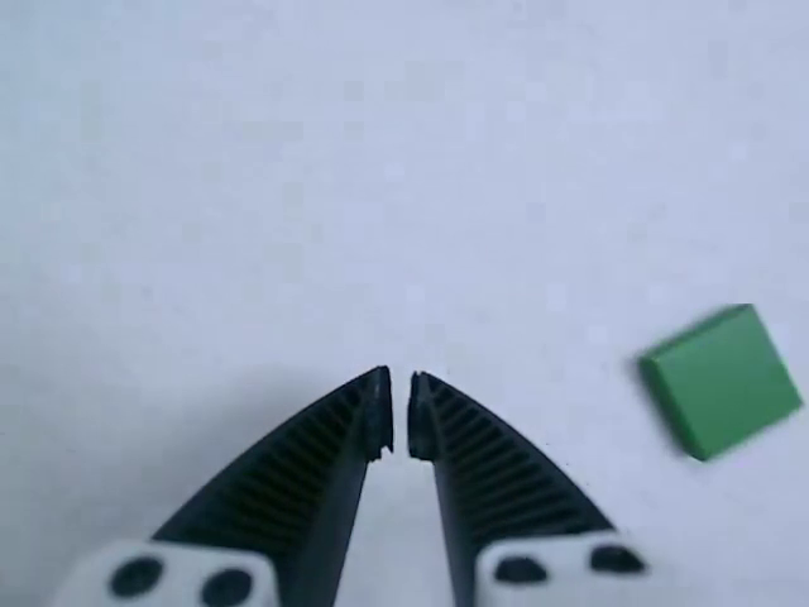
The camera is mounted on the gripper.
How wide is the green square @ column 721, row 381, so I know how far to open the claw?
42 mm
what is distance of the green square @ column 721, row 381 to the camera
179 mm
